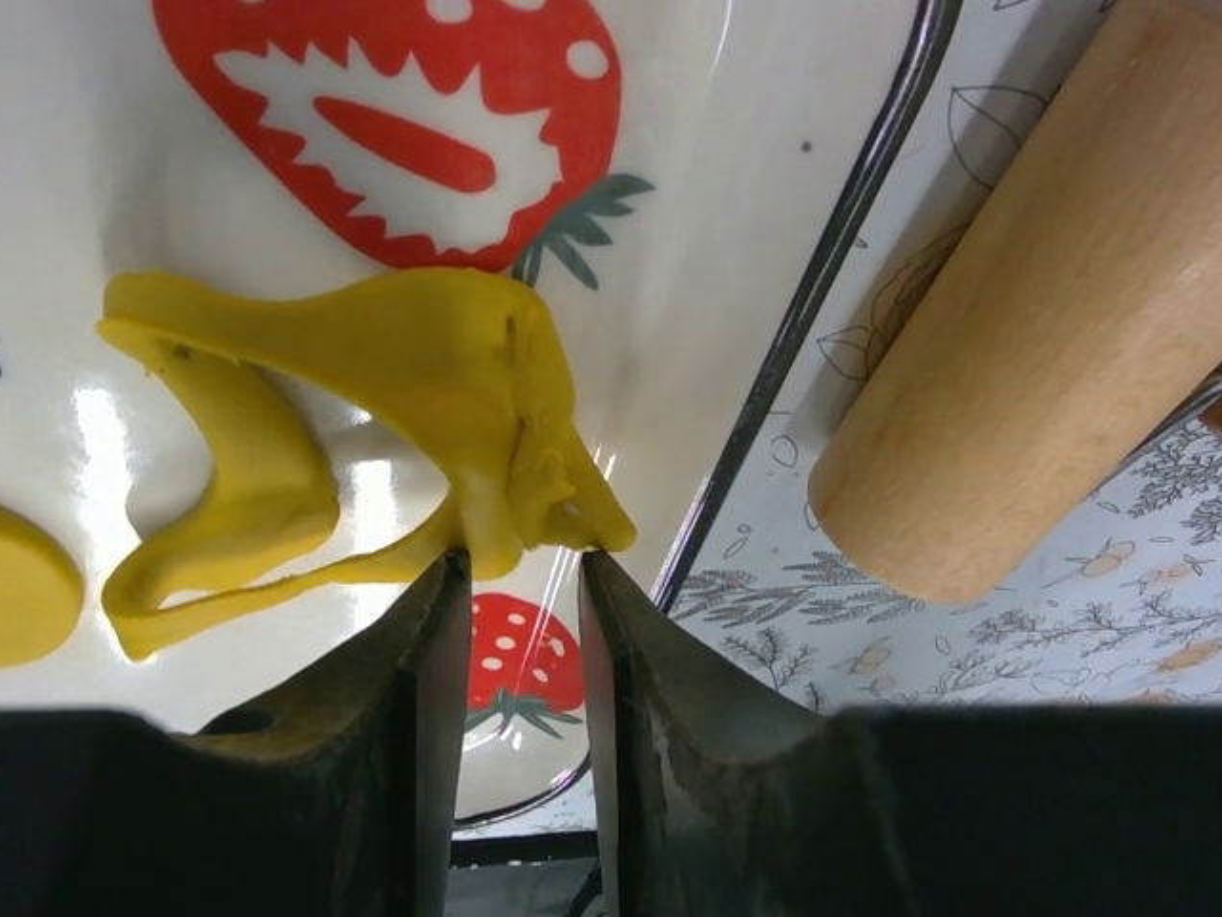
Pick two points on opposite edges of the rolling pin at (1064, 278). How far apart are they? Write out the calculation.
True size ≈ 3.8 cm
Edge pixels: (975, 219), (1206, 372)
Size in the image = sqrt((1206 - 975)^2 + (372 - 219)^2) = 277 px
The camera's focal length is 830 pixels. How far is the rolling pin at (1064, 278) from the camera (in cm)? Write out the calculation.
Depth = focal length * true size / size in the image = 830 * 3.8 / 277 = 11.4 cm
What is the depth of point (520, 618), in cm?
19.6
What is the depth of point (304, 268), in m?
0.124
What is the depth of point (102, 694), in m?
0.194
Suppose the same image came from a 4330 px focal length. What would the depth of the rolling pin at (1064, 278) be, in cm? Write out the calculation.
Depth = focal length * true size / size in the image = 4330 * 3.8 / 277 = 59.4 cm
